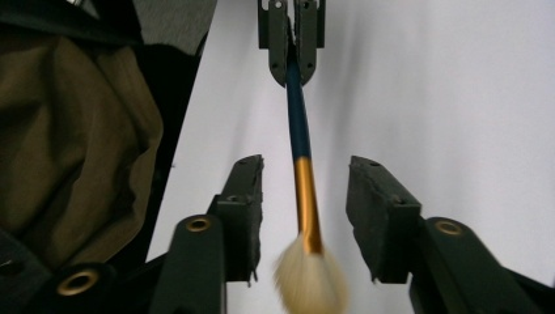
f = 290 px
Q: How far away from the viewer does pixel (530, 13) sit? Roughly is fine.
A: ~27 cm
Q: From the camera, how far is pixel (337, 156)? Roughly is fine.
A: ~22 cm
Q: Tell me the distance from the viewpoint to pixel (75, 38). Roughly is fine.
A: ~33 cm
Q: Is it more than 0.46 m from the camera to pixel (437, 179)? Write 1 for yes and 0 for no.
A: 0
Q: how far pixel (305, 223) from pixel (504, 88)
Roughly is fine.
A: ~26 cm
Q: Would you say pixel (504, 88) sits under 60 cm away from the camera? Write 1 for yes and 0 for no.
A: 1
